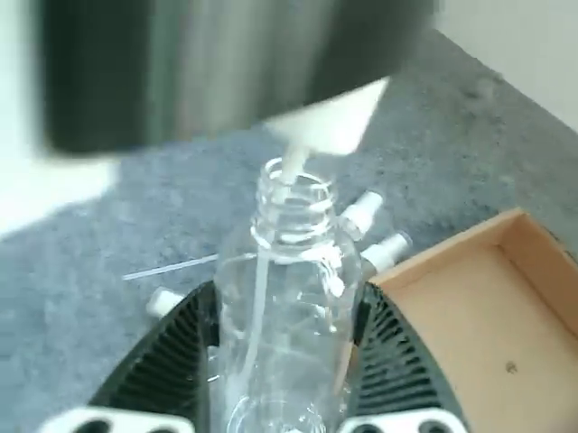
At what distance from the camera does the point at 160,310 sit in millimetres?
239

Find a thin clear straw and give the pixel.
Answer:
(172, 266)

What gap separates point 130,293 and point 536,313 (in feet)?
0.894

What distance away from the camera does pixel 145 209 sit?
288 millimetres

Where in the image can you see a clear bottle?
(289, 262)

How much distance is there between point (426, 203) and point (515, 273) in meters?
0.081

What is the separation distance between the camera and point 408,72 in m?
0.413

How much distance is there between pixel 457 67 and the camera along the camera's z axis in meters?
0.429

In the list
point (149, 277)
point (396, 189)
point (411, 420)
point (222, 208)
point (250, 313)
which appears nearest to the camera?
point (411, 420)

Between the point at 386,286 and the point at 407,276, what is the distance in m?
0.018

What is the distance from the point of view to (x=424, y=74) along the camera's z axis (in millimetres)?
414

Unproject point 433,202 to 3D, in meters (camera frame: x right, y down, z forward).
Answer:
(0.107, -0.012, 0.327)

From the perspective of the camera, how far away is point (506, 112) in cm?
40.0

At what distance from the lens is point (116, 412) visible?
72mm

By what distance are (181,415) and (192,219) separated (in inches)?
8.66

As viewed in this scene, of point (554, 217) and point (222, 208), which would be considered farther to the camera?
point (554, 217)

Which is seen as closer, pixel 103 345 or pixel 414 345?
pixel 414 345

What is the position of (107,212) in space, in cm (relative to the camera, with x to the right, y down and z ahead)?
(-13.3, -0.3, 28.3)

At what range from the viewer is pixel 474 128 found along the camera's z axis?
38.1cm
